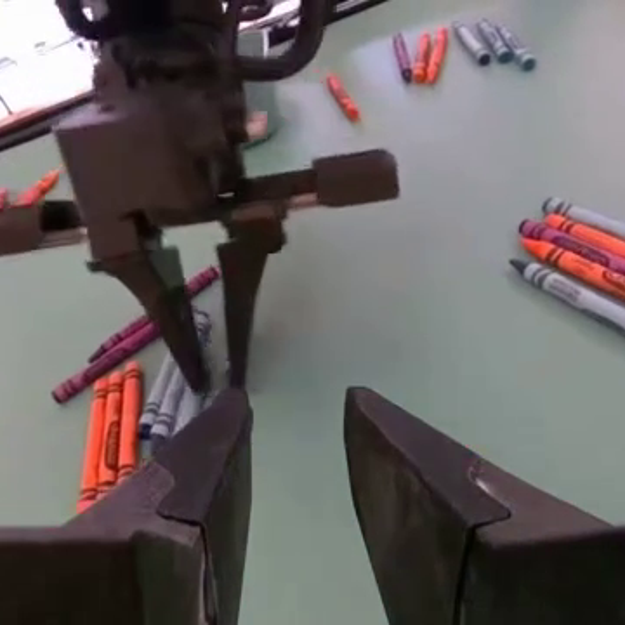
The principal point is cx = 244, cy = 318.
What would the camera-frame (x forward, y right, z down) coordinates of the purple crayon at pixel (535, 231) be, in cm, if you shifted the origin to the gripper's fingertips?
(16.1, 13.0, -6.1)
